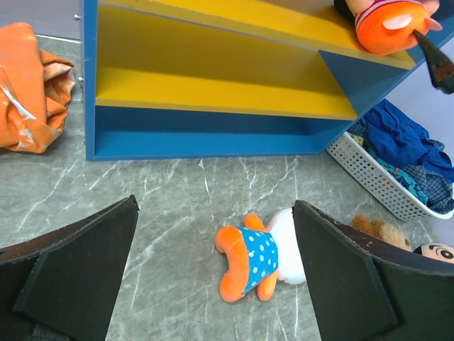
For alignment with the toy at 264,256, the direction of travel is right.
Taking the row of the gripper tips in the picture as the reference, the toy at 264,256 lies below it.
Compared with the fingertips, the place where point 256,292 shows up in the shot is lower.
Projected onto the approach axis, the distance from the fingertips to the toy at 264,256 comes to 3.0 inches.
